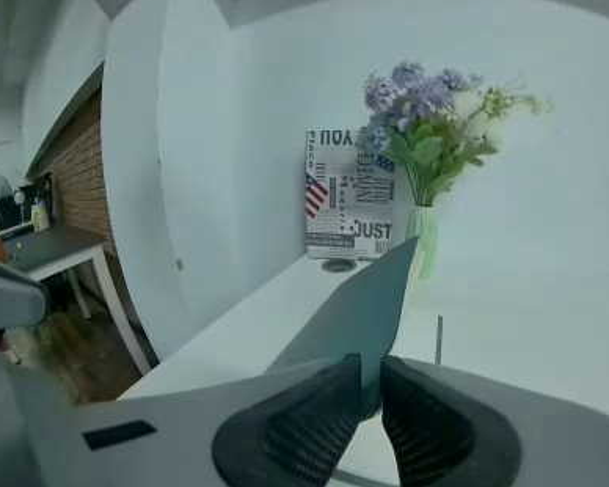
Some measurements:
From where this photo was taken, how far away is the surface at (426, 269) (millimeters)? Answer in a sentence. From the lens, the surface at (426, 269) is about 362mm away.
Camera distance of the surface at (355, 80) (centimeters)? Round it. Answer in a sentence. From the lens, the surface at (355, 80) is about 41cm away.
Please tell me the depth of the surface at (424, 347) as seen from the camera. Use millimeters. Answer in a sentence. The camera is separated from the surface at (424, 347) by 213mm.
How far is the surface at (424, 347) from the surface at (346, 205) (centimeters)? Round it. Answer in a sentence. The surface at (424, 347) and the surface at (346, 205) sit about 30cm from each other.
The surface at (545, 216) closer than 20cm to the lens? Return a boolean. false
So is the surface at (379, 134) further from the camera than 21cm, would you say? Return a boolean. true
